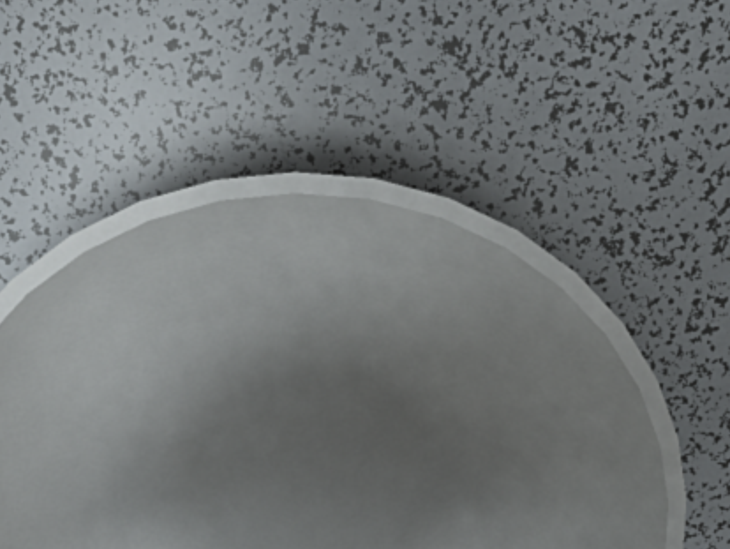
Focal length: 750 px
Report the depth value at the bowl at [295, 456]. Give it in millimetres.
148mm
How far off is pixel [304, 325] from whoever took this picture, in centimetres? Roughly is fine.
14cm
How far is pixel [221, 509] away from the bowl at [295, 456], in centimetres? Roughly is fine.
2cm
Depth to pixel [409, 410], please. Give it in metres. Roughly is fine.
0.15m
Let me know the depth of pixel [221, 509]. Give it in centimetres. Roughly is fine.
15cm
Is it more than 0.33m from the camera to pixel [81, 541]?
no
